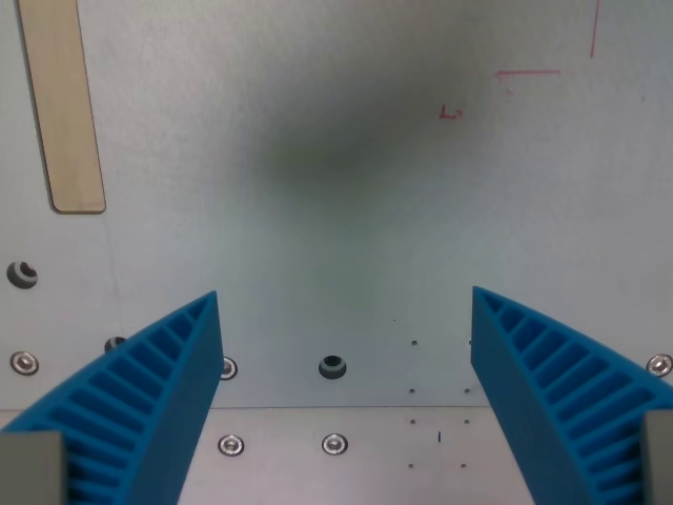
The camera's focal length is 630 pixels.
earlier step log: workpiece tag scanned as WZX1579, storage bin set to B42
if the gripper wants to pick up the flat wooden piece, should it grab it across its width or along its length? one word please width
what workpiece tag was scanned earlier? tag WZX1579
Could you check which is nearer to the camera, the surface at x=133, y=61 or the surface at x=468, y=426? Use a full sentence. Looking at the surface at x=133, y=61 and the surface at x=468, y=426, what sits nearer the lens is the surface at x=133, y=61.
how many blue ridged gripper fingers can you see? there are two blue gripper fingers.
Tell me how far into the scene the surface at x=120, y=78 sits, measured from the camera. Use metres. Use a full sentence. The surface at x=120, y=78 has a depth from the camera of 0.261 m.
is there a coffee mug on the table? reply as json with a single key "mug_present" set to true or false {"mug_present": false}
